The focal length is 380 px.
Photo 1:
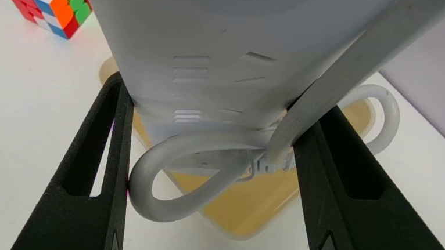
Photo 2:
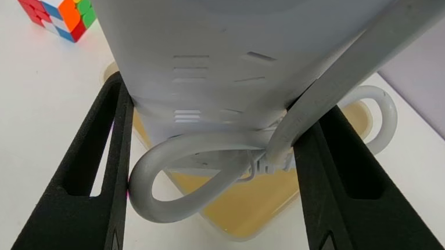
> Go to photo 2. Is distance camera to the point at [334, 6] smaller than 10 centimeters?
yes
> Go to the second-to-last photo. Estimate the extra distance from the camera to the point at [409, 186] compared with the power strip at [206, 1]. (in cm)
about 23.2 centimeters
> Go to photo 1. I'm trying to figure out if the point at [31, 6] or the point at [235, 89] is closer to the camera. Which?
the point at [235, 89]
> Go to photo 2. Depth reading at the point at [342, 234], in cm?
about 8.4 centimeters
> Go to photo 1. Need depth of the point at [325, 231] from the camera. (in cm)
about 9.4 centimeters
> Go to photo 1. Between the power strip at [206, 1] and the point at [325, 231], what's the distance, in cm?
about 6.1 centimeters
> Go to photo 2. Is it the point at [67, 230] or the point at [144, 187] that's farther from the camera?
the point at [144, 187]
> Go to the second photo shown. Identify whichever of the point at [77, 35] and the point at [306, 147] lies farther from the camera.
the point at [77, 35]
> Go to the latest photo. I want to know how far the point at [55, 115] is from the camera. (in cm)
about 31.6 centimeters
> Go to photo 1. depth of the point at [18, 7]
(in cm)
about 31.9 centimeters
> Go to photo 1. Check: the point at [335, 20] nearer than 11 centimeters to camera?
yes
